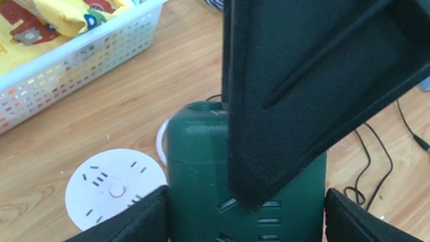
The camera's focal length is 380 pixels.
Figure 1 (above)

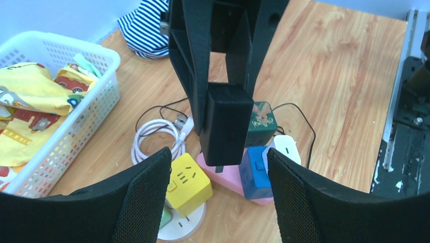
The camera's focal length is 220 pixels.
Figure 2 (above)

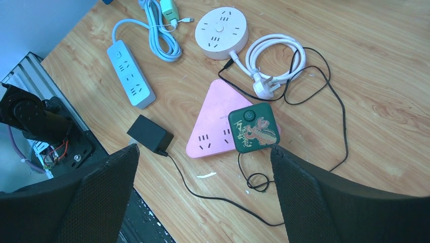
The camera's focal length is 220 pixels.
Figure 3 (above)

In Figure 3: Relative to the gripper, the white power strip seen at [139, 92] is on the left.
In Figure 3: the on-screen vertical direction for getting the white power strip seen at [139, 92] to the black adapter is down
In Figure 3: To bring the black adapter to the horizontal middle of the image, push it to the right.
